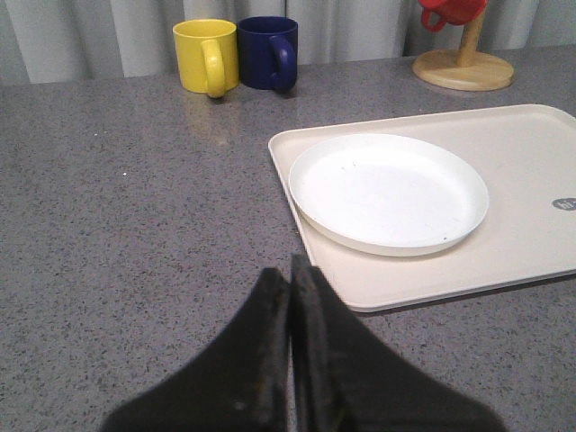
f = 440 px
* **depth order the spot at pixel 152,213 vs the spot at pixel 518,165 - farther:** The spot at pixel 518,165
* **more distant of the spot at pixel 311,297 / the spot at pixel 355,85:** The spot at pixel 355,85
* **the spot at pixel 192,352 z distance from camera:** 29.3 centimetres
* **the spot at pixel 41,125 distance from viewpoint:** 55.1 centimetres
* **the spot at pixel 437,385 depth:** 6.7 centimetres
